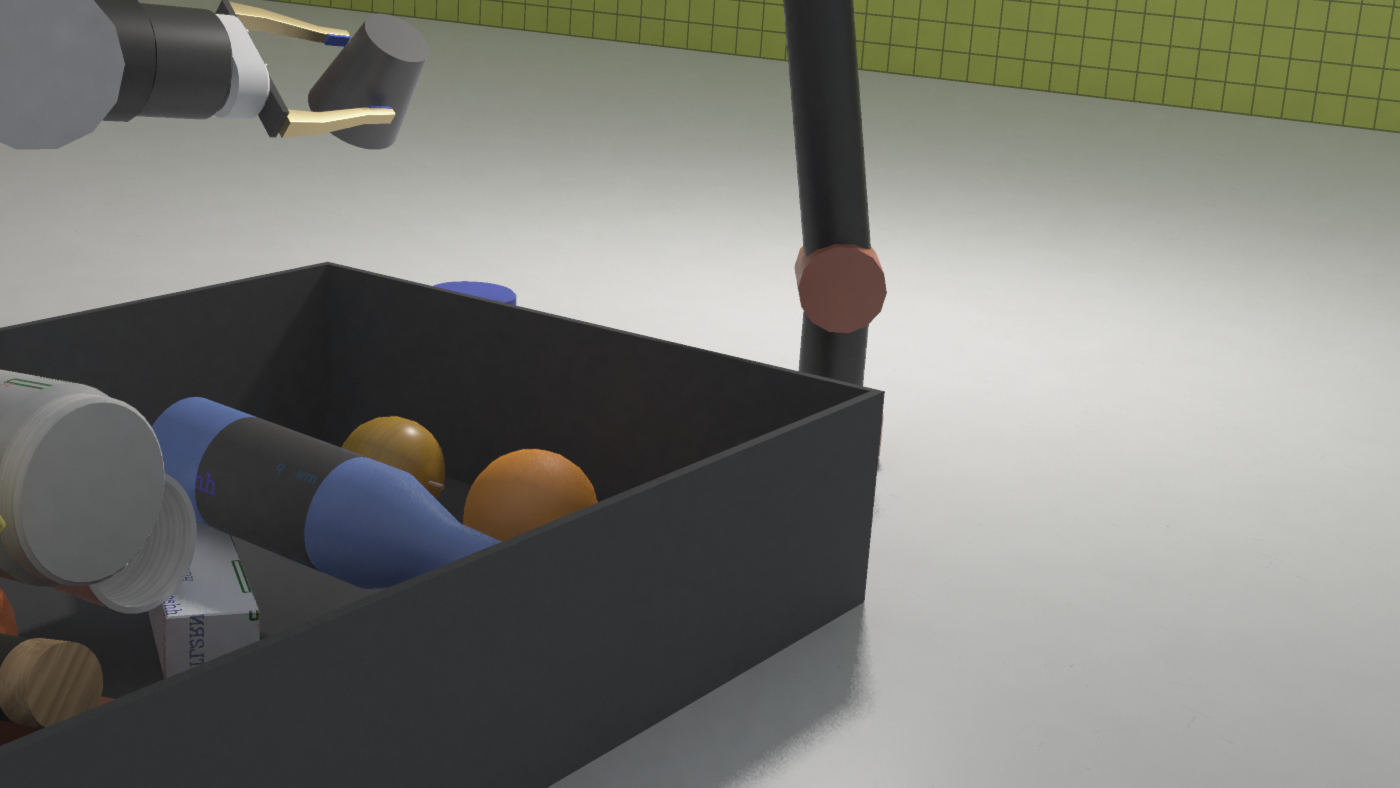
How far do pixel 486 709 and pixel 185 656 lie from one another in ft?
0.606

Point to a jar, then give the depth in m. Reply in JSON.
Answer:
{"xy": [73, 482], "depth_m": 0.784}

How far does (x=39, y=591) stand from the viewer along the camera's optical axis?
1011 mm

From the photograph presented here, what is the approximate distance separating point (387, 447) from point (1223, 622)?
0.472 m

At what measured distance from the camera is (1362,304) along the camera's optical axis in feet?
6.262

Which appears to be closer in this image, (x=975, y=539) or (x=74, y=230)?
(x=975, y=539)

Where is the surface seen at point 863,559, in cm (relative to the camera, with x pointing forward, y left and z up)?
(106.9, -8.8, -8.9)

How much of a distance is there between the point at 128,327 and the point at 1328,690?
2.228 feet

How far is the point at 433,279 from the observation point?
68.80 inches

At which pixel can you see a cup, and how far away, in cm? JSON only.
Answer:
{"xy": [373, 78], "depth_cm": 140.7}

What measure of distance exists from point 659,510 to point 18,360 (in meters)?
0.396

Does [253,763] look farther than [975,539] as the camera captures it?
No

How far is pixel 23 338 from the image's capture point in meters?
1.058

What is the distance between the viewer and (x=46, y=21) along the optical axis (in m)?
1.199

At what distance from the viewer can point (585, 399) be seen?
1.153 meters

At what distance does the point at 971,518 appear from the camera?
1.227 meters

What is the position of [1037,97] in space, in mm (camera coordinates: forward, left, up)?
(3315, -565, 497)

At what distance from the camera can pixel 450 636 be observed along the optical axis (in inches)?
30.28

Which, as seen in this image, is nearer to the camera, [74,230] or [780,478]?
[780,478]
